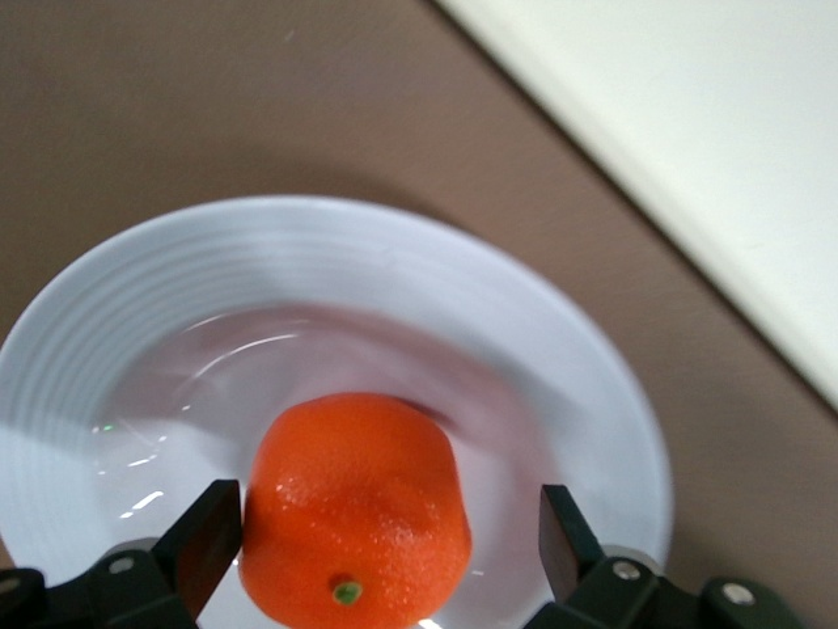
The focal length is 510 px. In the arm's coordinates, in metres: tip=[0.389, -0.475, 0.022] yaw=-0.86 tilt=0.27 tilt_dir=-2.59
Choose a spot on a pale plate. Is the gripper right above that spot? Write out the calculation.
Pale plate: pixel (327, 262)
Going straight down, the gripper lands at: (391, 512)
Error right in the picture ~ -0.013 m
Error up in the picture ~ 0.083 m
Picture right, in the arm's axes = (cos(yaw), sin(yaw)) = (cos(-0.86), sin(-0.86)) = (0.652, -0.758)
Picture up, in the arm's axes = (-sin(yaw), cos(yaw)) = (0.758, 0.652)
Move = error right * picture right + error up * picture up = -0.013 * (0.652, -0.758) + 0.083 * (0.758, 0.652) = (0.054, 0.064) m
Goal = tip + move = (0.389, -0.475) + (0.054, 0.064) = (0.443, -0.411) m
Length of the move = sqrt(0.054**2 + 0.064**2) = 0.084 m
Lined up (within 0.02 m)? 0.084 >= 0.02, so no
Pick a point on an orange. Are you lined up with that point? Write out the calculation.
Orange: pixel (358, 513)
Going straight down, the gripper lands at: (391, 512)
Error right in the picture ~ -0.004 m
Error up in the picture ~ 0.026 m
Picture right, in the arm's axes = (cos(yaw), sin(yaw)) = (cos(-0.86), sin(-0.86)) = (0.652, -0.758)
Picture up, in the arm's axes = (-sin(yaw), cos(yaw)) = (0.758, 0.652)
Move = error right * picture right + error up * picture up = -0.004 * (0.652, -0.758) + 0.026 * (0.758, 0.652) = (0.017, 0.020) m
Goal = tip + move = (0.389, -0.475) + (0.017, 0.020) = (0.406, -0.455) m
Length of the move = sqrt(0.017**2 + 0.020**2) = 0.026 m
Lined up (within 0.02 m)? 0.026 >= 0.02, so no
